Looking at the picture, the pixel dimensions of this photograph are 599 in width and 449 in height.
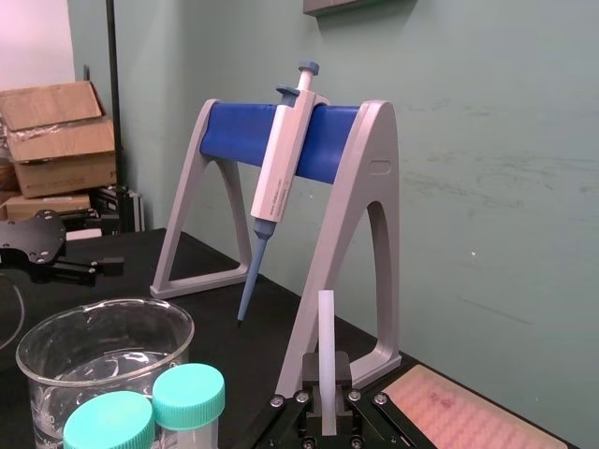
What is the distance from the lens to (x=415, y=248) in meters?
0.722

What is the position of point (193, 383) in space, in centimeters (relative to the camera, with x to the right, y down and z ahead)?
(-5.4, 7.5, 18.0)

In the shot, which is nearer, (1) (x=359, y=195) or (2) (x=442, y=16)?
(1) (x=359, y=195)

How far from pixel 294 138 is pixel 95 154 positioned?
1638 mm

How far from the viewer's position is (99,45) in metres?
1.880

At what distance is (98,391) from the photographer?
177 millimetres

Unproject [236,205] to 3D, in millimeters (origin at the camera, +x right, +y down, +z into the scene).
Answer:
(-102, -38, 563)

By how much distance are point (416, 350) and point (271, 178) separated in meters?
0.576

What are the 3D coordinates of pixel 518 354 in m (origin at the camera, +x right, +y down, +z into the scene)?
(0.359, 0.208, 0.608)

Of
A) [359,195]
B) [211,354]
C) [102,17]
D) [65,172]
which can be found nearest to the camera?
[359,195]

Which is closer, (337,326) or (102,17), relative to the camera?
(337,326)

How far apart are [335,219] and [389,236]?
0.069 m

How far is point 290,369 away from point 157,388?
5.98 inches

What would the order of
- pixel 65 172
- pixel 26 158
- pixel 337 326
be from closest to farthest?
pixel 337 326
pixel 26 158
pixel 65 172

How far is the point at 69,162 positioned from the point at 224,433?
1.688 meters

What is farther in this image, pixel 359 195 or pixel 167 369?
pixel 359 195

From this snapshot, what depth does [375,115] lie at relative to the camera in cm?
28.2

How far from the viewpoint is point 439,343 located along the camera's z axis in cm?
71.1

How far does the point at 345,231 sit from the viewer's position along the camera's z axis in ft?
0.964

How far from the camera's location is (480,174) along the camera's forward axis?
61.4 cm

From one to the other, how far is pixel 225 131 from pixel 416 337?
1.822 feet

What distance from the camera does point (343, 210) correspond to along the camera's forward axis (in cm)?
28.9

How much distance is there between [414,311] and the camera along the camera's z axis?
0.743 meters
